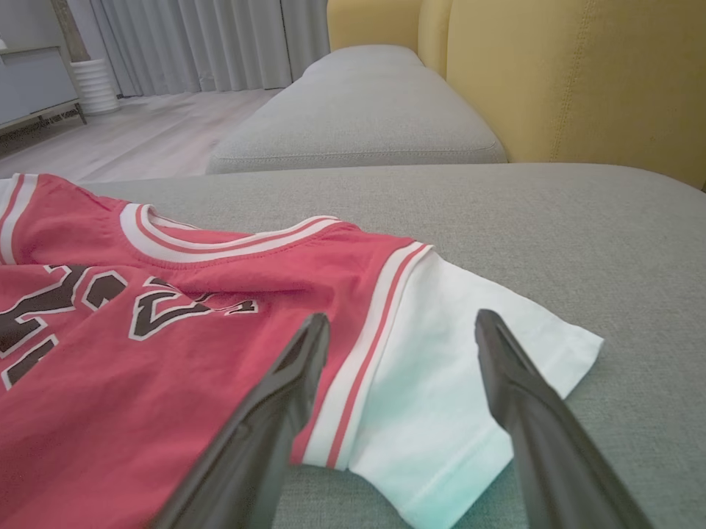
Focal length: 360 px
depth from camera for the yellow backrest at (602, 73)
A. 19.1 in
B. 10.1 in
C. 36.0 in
A
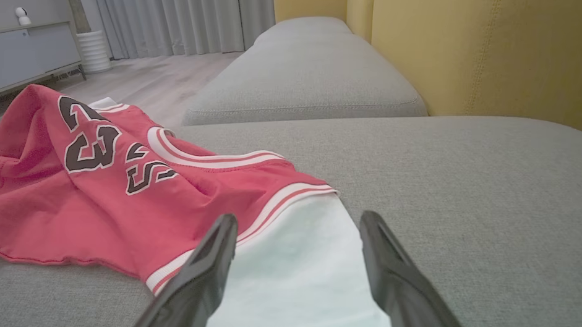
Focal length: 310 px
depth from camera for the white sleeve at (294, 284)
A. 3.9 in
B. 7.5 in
B
